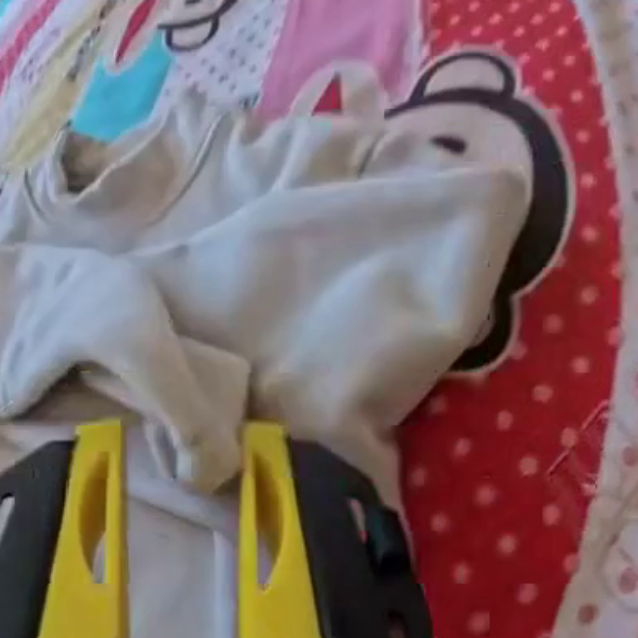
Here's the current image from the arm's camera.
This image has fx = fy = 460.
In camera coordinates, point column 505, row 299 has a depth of 192 mm.
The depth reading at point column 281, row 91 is 298 mm.
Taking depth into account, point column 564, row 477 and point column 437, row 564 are 56 mm apart.
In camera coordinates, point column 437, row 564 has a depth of 151 mm.
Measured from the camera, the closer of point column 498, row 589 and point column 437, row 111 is point column 498, row 589.
